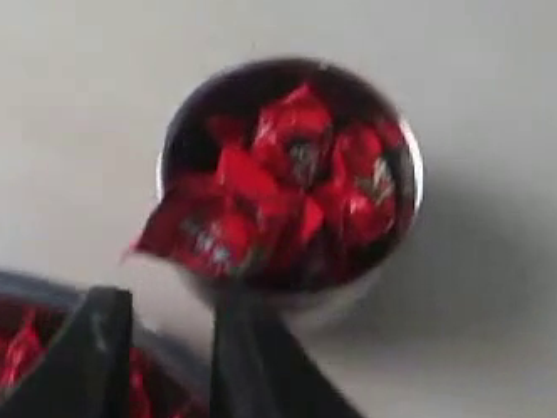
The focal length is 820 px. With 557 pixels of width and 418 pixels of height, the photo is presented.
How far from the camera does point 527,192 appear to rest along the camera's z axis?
0.915ft

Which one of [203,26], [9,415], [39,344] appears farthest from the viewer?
[203,26]

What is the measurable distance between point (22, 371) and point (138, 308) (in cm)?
4.2

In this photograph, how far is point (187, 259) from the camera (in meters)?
0.188

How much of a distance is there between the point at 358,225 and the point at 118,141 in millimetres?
107

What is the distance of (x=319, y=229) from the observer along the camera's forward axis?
20.3 centimetres

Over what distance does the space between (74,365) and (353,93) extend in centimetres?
13.7

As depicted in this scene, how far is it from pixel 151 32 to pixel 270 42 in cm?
4.3

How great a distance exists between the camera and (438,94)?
11.25 inches

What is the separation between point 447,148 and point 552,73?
4.5 centimetres

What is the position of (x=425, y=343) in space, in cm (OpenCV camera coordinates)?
(4.4, 4.0, 26.7)

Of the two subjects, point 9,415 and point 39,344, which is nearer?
point 9,415

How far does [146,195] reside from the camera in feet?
0.903

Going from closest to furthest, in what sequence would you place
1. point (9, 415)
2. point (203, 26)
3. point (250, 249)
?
point (9, 415) < point (250, 249) < point (203, 26)

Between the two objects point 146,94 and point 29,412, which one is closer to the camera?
point 29,412

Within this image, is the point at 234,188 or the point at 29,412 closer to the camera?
the point at 29,412

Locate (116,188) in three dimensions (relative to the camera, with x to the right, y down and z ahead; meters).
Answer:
(-0.054, -0.006, 0.275)

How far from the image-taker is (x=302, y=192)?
208 mm

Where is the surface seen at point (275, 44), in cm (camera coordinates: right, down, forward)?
(-0.1, -5.8, 28.9)

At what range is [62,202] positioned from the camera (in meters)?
0.274

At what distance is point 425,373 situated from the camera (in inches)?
10.45

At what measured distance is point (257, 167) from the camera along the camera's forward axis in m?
0.207

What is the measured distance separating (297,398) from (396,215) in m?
0.123
